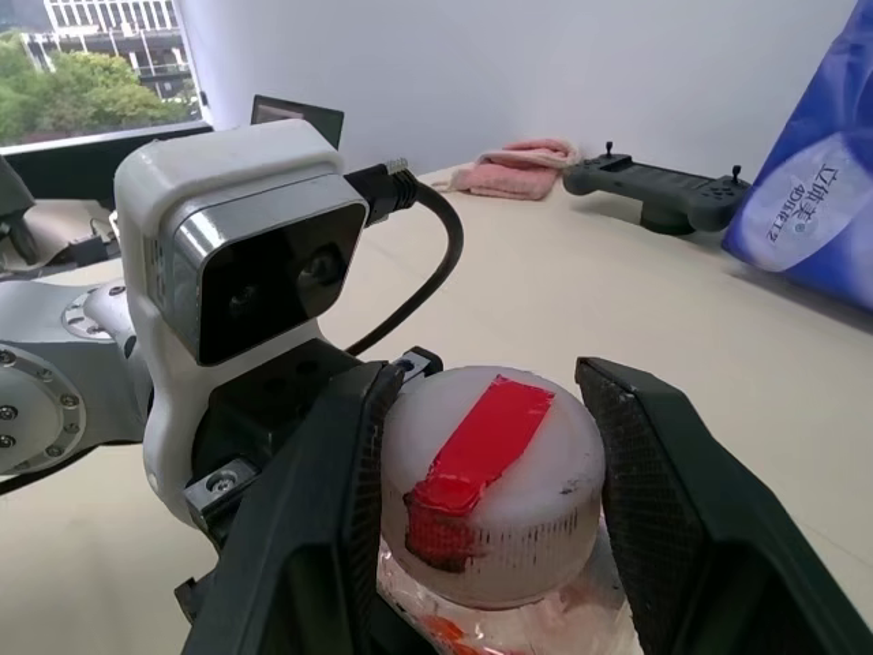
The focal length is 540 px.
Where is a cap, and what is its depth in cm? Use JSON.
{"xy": [490, 478], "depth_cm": 7.6}
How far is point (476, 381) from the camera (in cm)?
9.2
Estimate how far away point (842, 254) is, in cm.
44.7
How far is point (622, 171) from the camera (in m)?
0.693
